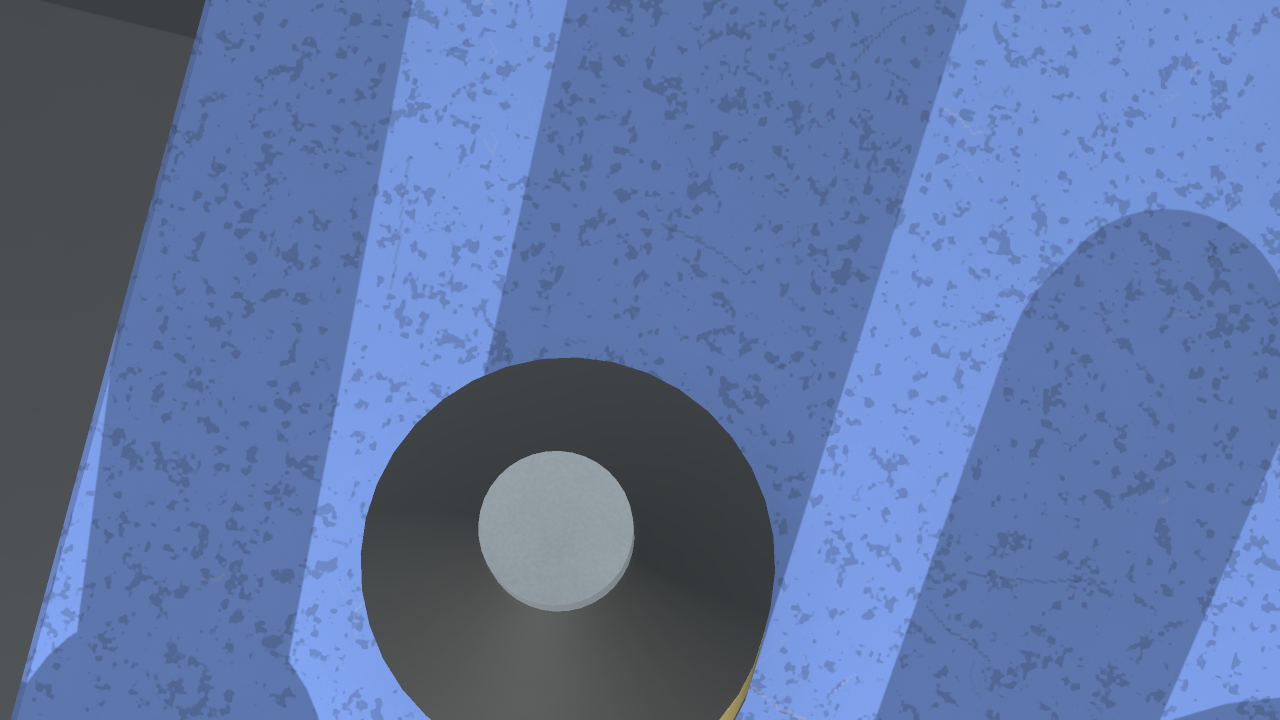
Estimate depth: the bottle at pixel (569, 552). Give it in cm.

roughly 80.0 cm

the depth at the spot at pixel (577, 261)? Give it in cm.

roughly 112.2 cm

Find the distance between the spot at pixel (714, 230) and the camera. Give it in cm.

roughly 112.3 cm

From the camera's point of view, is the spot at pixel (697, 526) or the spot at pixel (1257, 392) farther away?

the spot at pixel (1257, 392)

